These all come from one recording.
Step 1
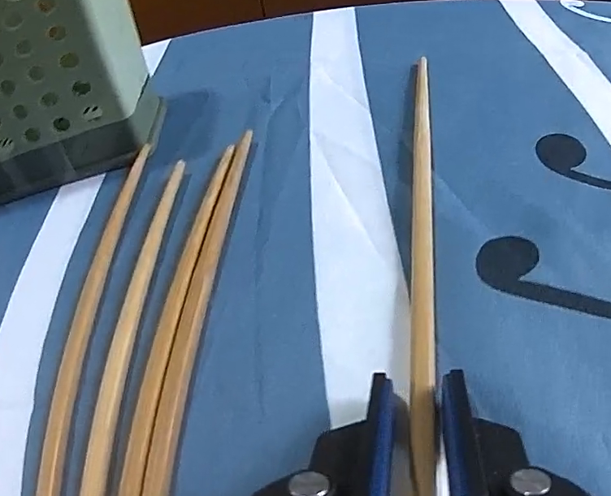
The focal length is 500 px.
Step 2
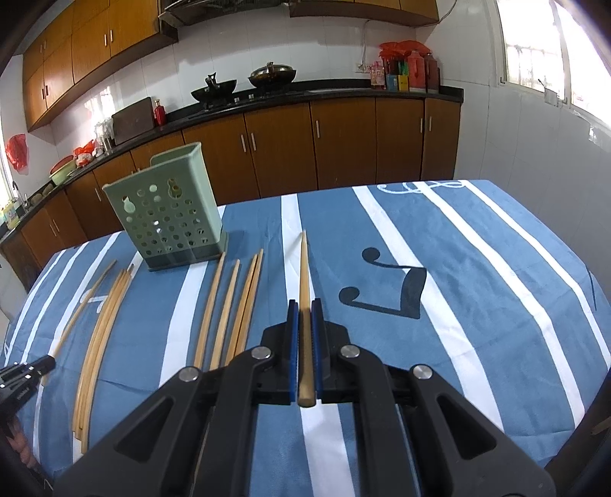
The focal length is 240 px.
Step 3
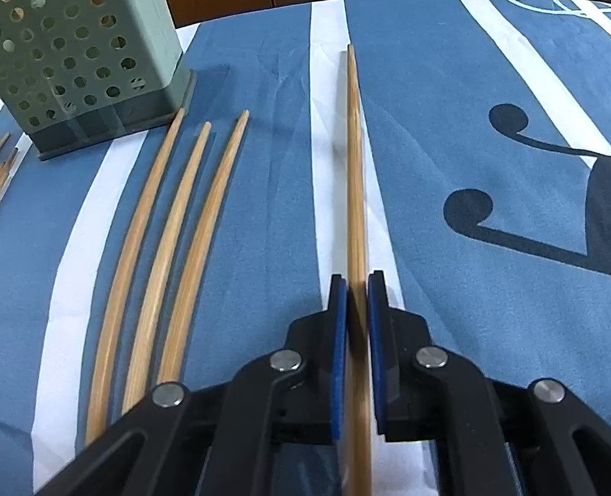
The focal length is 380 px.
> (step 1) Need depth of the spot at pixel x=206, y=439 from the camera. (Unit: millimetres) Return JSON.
{"result_mm": 132}
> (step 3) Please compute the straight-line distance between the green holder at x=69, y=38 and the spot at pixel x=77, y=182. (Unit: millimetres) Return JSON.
{"result_mm": 86}
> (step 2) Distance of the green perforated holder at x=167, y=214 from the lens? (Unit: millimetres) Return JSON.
{"result_mm": 247}
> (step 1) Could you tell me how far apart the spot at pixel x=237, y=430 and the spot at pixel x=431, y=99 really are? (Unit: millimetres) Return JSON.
{"result_mm": 174}
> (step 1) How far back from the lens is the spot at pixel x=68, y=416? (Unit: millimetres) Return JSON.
{"result_mm": 143}
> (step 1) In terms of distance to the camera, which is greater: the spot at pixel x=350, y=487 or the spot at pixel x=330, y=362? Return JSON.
{"result": "spot at pixel x=330, y=362"}
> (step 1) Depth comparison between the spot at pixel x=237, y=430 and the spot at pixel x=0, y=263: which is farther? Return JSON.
{"result": "spot at pixel x=0, y=263"}
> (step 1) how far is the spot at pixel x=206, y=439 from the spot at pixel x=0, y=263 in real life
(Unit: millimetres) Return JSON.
{"result_mm": 147}
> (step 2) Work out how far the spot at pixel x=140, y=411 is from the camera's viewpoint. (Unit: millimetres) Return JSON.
{"result_mm": 44}
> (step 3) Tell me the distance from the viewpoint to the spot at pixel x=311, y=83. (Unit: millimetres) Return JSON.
{"result_mm": 211}
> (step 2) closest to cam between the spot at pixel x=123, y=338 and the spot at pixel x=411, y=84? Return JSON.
{"result": "spot at pixel x=123, y=338"}
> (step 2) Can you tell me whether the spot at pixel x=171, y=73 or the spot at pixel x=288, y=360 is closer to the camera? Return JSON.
{"result": "spot at pixel x=288, y=360"}
